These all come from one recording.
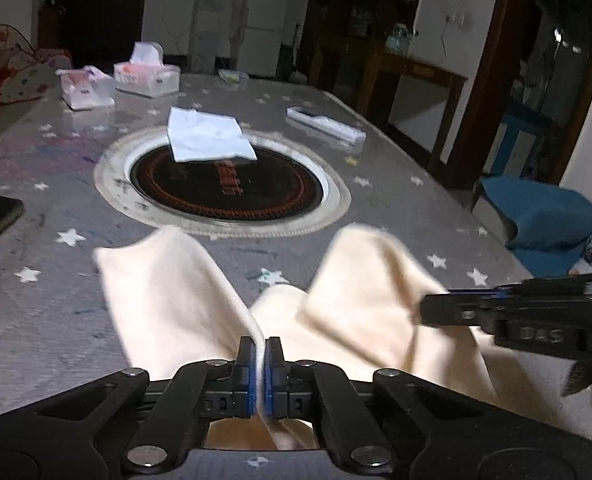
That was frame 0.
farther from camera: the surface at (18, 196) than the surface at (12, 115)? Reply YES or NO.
NO.
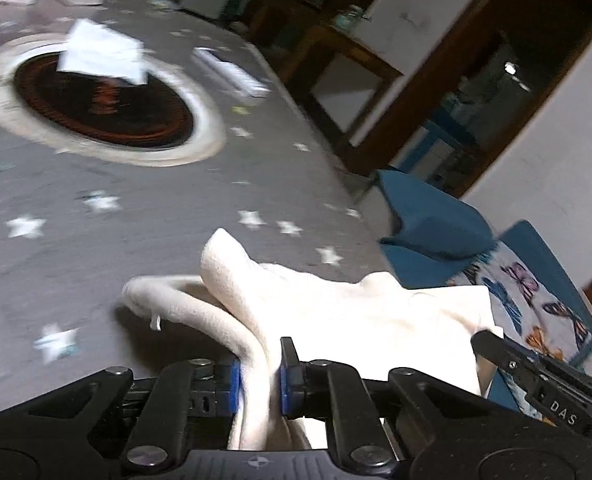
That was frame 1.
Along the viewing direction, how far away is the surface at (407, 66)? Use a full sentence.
The surface at (407, 66) sits 231.4 cm from the camera.
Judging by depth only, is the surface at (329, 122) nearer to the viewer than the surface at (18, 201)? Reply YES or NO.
NO.
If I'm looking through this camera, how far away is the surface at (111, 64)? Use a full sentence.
The estimated depth of the surface at (111, 64) from the camera is 43.3 cm.
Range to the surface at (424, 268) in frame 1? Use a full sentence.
The surface at (424, 268) in frame 1 lies at roughly 130.5 cm from the camera.
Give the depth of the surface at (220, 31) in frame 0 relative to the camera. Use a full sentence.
From the lens, the surface at (220, 31) in frame 0 is about 415.8 cm away.
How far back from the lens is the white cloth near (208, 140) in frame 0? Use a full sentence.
The white cloth near (208, 140) in frame 0 is at a depth of 52.7 cm.
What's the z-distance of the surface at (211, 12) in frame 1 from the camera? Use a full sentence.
The photo places the surface at (211, 12) in frame 1 at a depth of 382.6 cm.
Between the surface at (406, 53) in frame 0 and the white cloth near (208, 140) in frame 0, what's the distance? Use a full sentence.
The surface at (406, 53) in frame 0 and the white cloth near (208, 140) in frame 0 sit about 254.5 cm from each other.
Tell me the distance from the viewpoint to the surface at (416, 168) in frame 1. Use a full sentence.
The camera sees the surface at (416, 168) in frame 1 at a depth of 321.4 cm.
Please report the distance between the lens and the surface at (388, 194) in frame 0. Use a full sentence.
The scene depth at the surface at (388, 194) in frame 0 is 50.9 cm.
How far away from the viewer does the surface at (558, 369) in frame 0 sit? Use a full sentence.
The surface at (558, 369) in frame 0 appears at a camera distance of 28.7 cm.
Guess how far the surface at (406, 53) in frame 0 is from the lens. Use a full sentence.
The range from the camera to the surface at (406, 53) in frame 0 is 253.3 cm.
